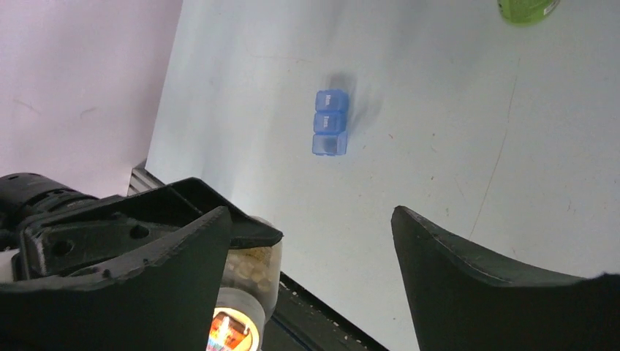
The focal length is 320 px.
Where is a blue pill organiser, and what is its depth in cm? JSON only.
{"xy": [330, 138], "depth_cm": 41.4}
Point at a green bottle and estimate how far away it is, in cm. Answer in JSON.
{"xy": [526, 16], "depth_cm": 29.0}
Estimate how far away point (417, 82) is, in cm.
36.9
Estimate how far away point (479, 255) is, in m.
0.087
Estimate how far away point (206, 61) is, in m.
0.609
